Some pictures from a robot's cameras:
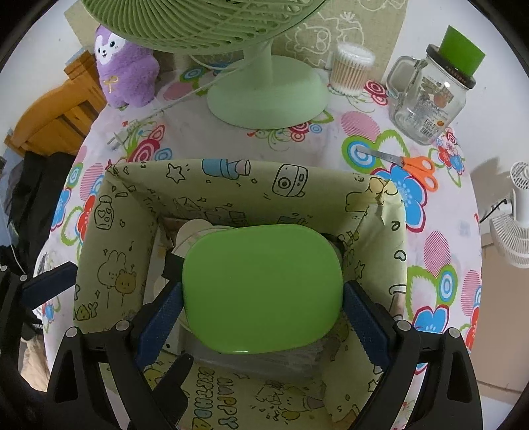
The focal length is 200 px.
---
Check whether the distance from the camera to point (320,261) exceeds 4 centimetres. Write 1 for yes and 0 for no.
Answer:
1
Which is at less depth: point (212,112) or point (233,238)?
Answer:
point (233,238)
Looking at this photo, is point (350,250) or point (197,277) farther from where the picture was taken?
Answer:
point (350,250)
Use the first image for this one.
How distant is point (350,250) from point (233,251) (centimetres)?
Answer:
8.9 centimetres
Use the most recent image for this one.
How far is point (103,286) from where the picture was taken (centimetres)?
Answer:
10.9 centimetres
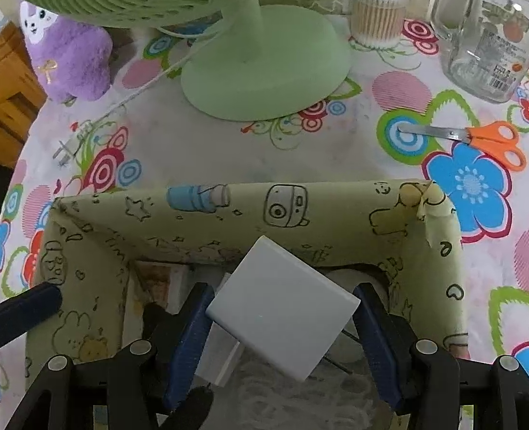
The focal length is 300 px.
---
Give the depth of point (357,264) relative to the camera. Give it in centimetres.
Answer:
16.2 centimetres
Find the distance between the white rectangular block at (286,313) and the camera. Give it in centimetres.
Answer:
9.9 centimetres
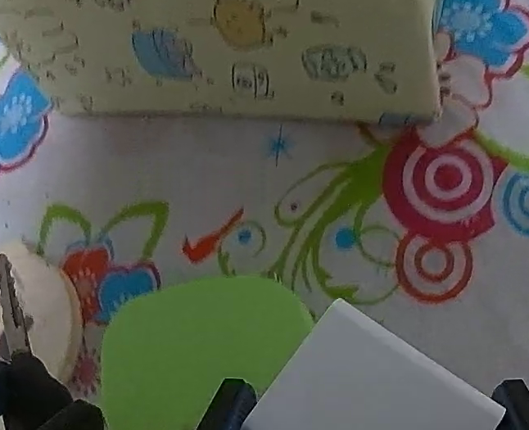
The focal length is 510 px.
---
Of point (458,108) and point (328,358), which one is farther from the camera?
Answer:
point (458,108)
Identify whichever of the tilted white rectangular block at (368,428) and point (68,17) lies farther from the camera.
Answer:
point (68,17)
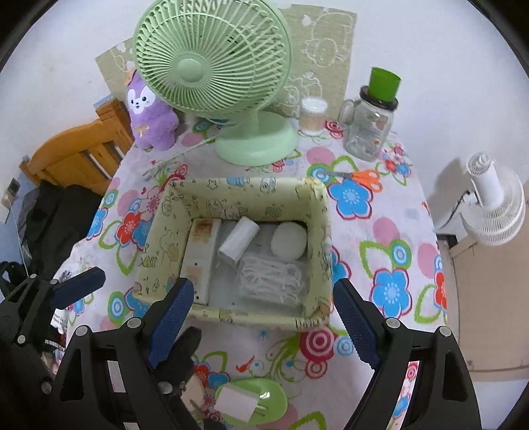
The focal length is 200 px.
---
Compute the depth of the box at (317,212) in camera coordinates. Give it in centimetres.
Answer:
21.6 centimetres
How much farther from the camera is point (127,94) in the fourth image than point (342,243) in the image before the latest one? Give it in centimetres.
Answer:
12.0 centimetres
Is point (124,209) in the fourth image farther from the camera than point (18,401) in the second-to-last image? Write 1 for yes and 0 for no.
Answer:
1
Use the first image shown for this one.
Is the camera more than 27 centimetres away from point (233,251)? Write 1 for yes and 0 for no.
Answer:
0
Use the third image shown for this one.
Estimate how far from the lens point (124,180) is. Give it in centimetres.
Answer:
23.9 centimetres
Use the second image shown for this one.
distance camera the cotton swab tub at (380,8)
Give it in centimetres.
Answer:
20.9 centimetres
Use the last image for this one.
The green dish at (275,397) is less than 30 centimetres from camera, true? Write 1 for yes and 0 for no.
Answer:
1
